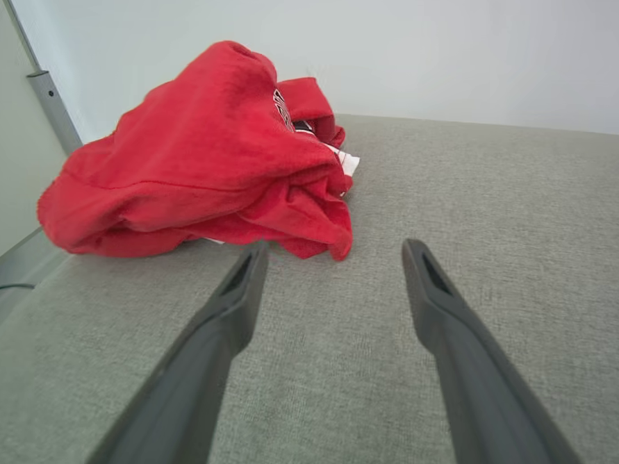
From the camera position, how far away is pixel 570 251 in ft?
0.665

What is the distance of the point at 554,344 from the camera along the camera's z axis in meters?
0.162

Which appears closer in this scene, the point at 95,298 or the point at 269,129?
the point at 269,129

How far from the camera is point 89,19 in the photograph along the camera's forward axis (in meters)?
0.694

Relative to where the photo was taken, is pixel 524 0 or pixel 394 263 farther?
pixel 524 0

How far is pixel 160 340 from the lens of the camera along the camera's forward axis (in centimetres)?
19.7

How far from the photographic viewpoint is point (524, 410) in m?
0.054

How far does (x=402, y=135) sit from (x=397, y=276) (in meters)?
0.212

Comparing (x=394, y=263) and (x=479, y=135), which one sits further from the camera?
(x=479, y=135)

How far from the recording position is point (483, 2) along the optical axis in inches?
18.84

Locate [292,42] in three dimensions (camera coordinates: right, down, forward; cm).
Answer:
(-3.0, -33.7, 59.9)

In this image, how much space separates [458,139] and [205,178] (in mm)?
275

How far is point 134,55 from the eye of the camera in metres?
0.706

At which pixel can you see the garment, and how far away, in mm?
[197,157], 177 mm

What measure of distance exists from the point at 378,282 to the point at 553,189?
173 millimetres

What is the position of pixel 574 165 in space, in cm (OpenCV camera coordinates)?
(23.8, -6.0, 28.4)

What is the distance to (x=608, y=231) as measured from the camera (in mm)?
212

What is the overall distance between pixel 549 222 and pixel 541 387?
126 mm
